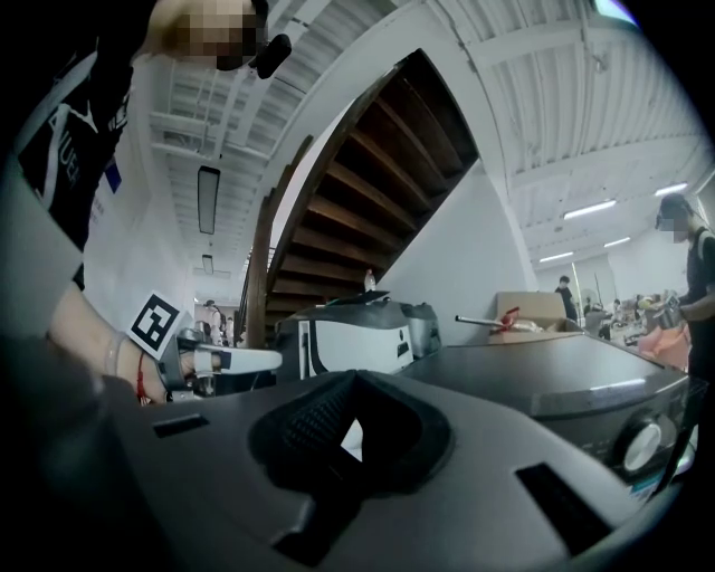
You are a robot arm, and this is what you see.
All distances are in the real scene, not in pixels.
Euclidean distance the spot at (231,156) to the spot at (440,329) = 2.85 metres
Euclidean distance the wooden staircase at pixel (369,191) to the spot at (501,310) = 1.47 metres
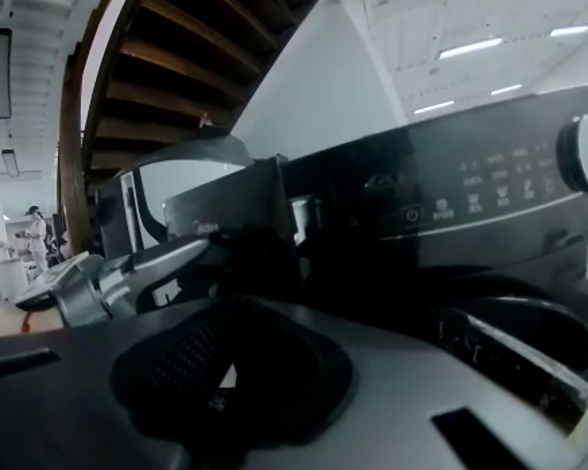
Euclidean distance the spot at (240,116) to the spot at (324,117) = 0.81 metres
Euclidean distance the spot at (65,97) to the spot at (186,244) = 1.86 metres
